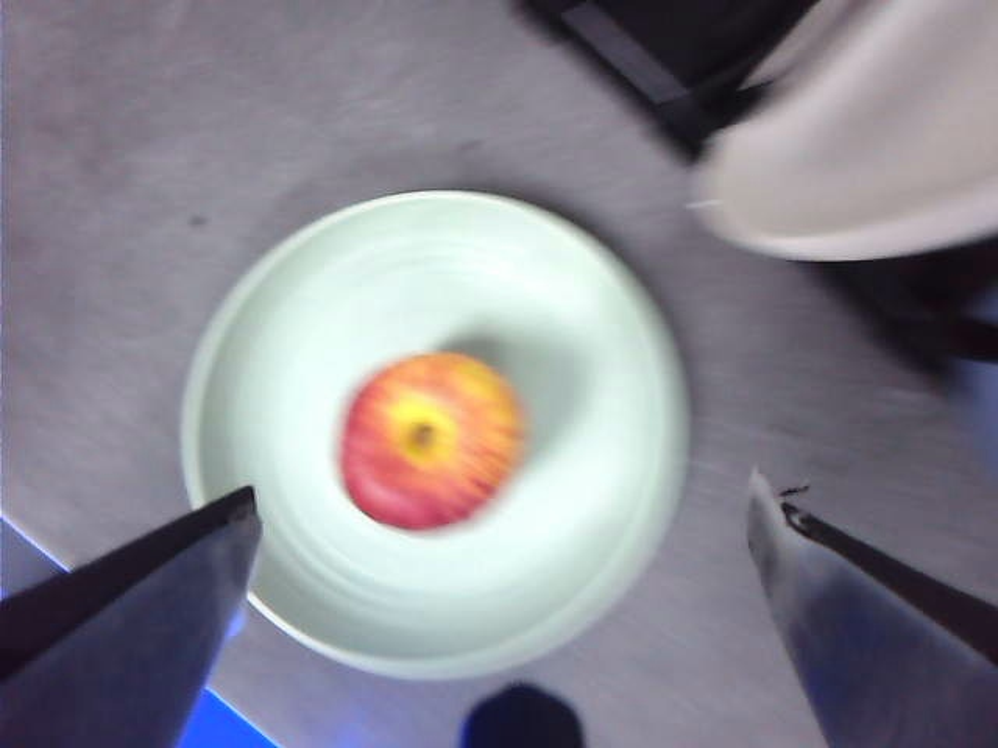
Edge to edge, the apple spans 65 mm.
The distance from the plate at 399,276 to the apple at 431,444 is 90 mm.
